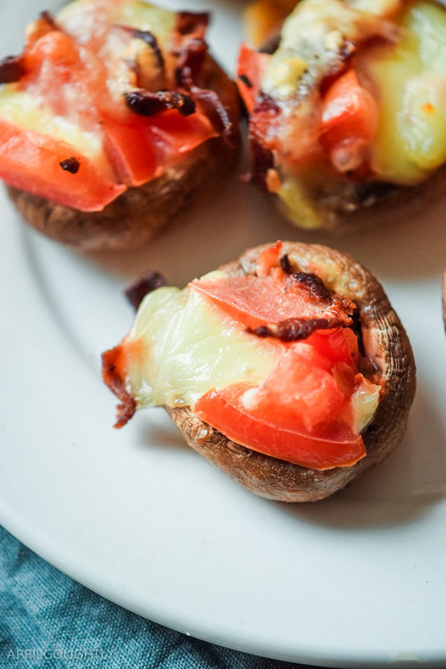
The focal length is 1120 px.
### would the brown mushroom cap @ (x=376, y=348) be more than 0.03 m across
yes

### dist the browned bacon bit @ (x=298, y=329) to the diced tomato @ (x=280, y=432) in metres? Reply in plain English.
0.019 m

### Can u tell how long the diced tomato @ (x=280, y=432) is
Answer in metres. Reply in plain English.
I'd put the diced tomato @ (x=280, y=432) at 0.031 m.

